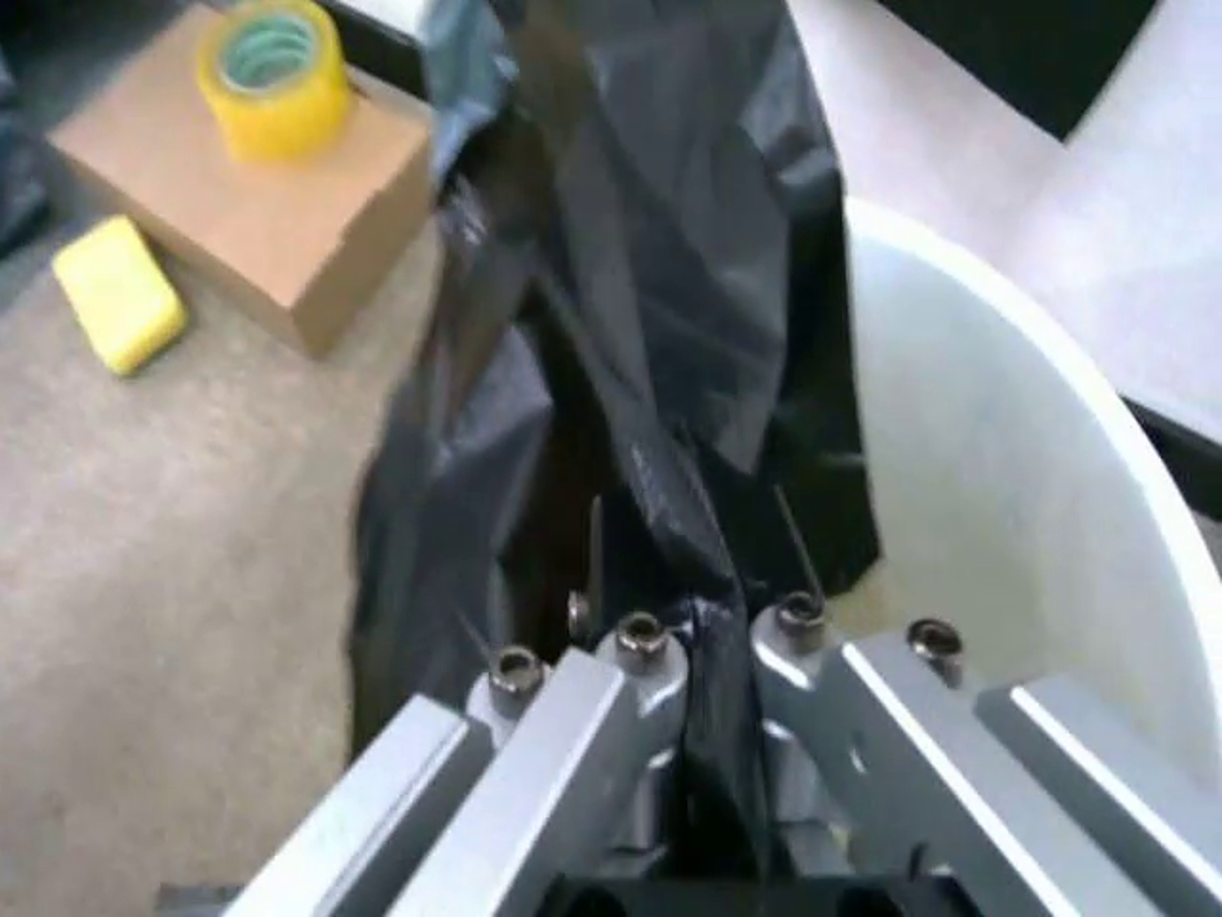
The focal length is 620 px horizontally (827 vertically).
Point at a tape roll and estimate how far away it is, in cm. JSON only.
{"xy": [270, 65], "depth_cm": 58.2}
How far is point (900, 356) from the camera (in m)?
0.283
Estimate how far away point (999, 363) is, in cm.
25.7
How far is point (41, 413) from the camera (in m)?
0.507
